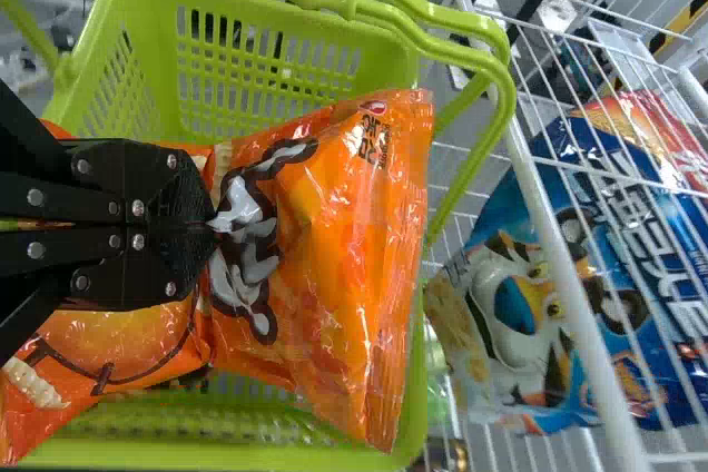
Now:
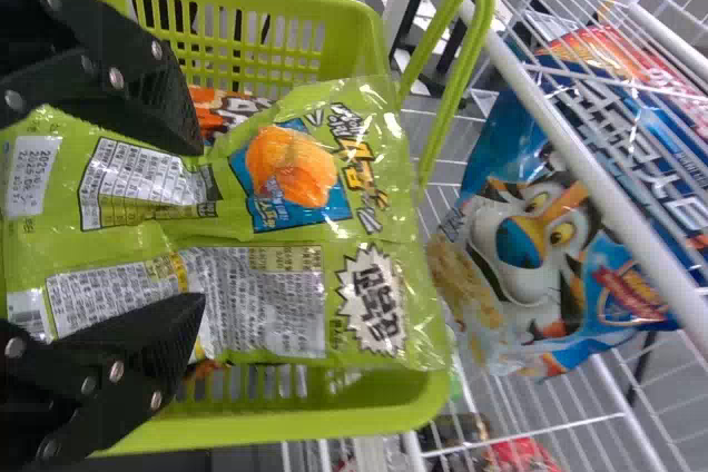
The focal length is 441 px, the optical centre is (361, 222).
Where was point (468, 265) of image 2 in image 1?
[464, 315]
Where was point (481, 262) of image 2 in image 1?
[477, 314]
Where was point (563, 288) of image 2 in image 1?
[551, 362]
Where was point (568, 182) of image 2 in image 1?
[577, 255]
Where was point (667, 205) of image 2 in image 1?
[669, 305]
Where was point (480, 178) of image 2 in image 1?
[493, 226]
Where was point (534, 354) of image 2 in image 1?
[515, 413]
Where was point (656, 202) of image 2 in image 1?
[658, 299]
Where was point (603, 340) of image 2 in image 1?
[584, 418]
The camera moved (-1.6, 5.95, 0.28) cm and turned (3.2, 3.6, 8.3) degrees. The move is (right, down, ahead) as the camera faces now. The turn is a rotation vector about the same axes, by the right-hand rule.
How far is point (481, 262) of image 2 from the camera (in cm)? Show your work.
Match in image 1: (477, 314)
Lens distortion: small
With the camera's turn undone = (477, 314) rotated by (-3.2, -3.6, -8.3) degrees = (463, 323)
Disparity in y = 323 − 262 = 61 px
Pixels from centre = 323 − 222 = 101 px
Depth = (focal length × move down − pixels from centre × move ahead) / disparity = (441 × 5.95 − 101 × 0.28) / 61 = (2623.95 − 28.28) / 61 = 2595.67 / 61 = 42.6 cm
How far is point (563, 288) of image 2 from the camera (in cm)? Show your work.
Match in image 1: (551, 362)
Lens distortion: small
With the camera's turn undone = (551, 362) rotated by (-3.2, -3.6, -8.3) degrees = (542, 359)
Disparity in y = 359 − 288 = 71 px
Pixels from centre = 359 − 222 = 137 px
Depth = (focal length × move down − pixels from centre × move ahead) / disparity = (441 × 5.95 − 137 × 0.28) / 71 = (2623.95 − 38.36) / 71 = 2585.59 / 71 = 36.4 cm
